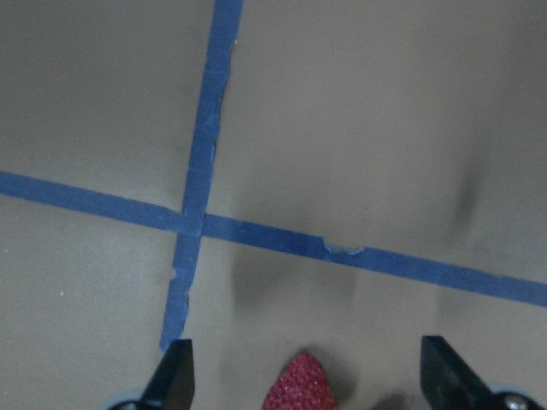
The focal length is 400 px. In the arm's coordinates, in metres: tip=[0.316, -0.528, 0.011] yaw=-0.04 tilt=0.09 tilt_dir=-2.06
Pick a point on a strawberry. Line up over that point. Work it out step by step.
Strawberry: pixel (302, 388)
Where the gripper would land: (304, 331)
Error right in the picture ≈ -0.001 m
Error up in the picture ≈ -0.014 m
Picture right, in the arm's axes = (cos(yaw), sin(yaw)) = (cos(-0.04), sin(-0.04)) = (0.999, -0.040)
Picture up, in the arm's axes = (-sin(yaw), cos(yaw)) = (0.040, 0.999)
Move = error right · picture right + error up · picture up = -0.001 · (0.999, -0.040) + (-0.014) · (0.040, 0.999) = (-0.002, -0.014) m
Goal = tip + move = (0.316, -0.528) + (-0.002, -0.014) = (0.314, -0.542) m
Distance to move = √((-0.002)² + (-0.014)²) = 0.014 m
Lined up before moving (within 0.02 m)? 0.014 < 0.02, so yes
